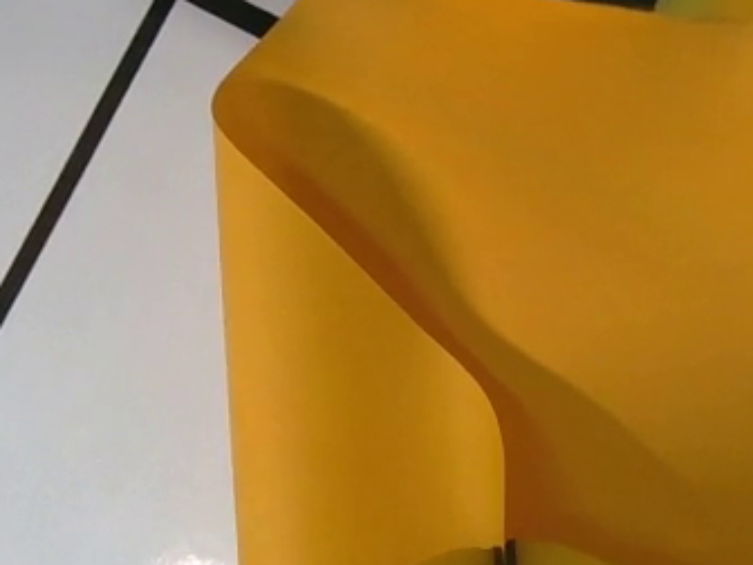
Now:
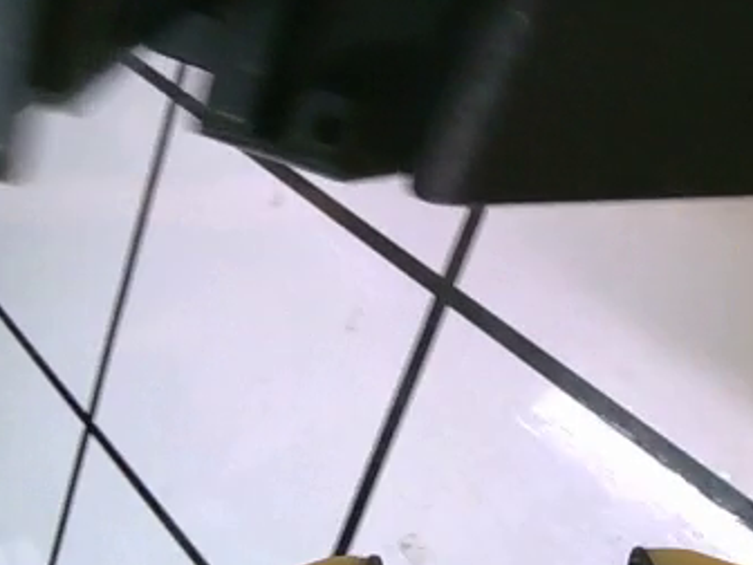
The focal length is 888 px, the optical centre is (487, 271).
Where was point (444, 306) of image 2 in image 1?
out of view
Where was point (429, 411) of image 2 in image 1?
out of view
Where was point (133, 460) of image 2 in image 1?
out of view
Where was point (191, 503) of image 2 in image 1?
out of view
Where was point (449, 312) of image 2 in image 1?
out of view
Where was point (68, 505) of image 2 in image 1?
out of view
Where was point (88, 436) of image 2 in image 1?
out of view
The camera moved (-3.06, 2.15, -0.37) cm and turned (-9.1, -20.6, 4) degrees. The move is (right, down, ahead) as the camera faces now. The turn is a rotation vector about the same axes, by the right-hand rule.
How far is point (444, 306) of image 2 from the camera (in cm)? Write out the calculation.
Match in image 1: out of view, so can't triangulate
Estimated depth ≈ 16.8 cm
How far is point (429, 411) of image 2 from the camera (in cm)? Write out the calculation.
Match in image 1: out of view, so can't triangulate
Estimated depth ≈ 17.2 cm
